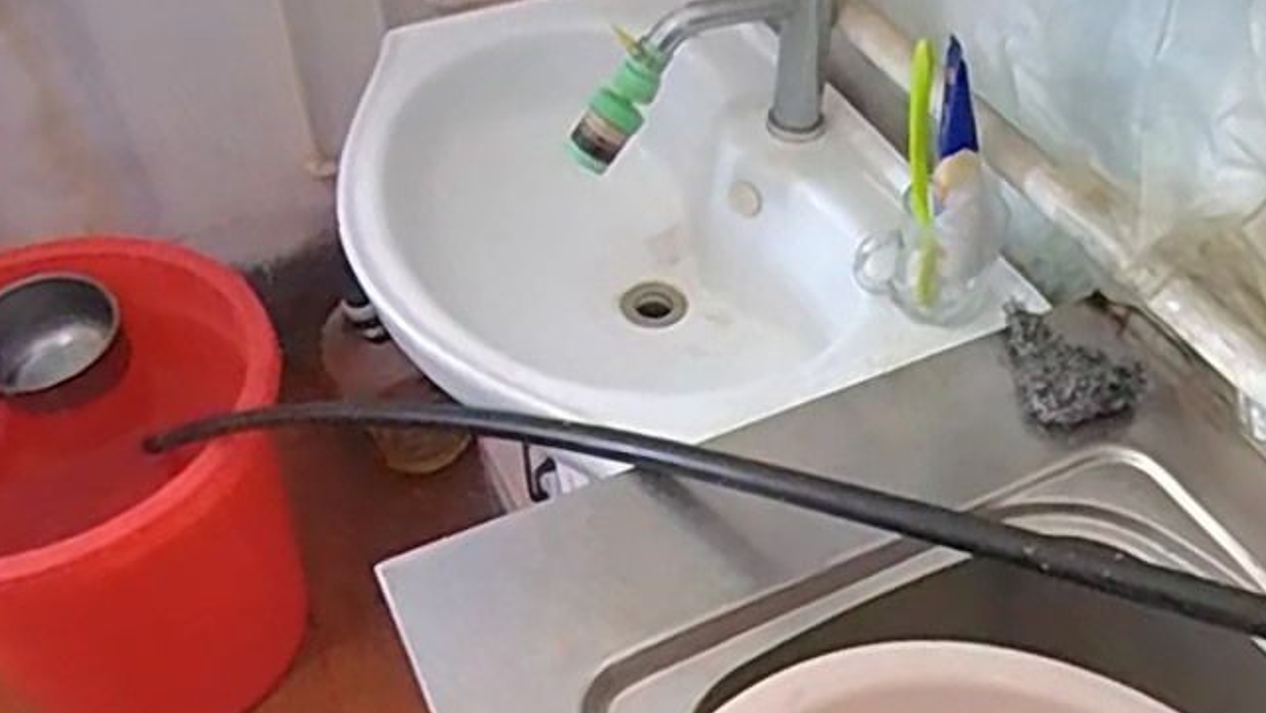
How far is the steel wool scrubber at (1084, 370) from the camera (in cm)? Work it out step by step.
Edge pixels: (1009, 373), (1146, 373)
Actual span ≈ 9.2 cm
Span in pixels = 1146 - 1009 = 137 px
Focal length ≈ 1190 px
Depth = focal length * actual span / span in pixels = 1190 * 9.2 / 137 = 79.9 cm
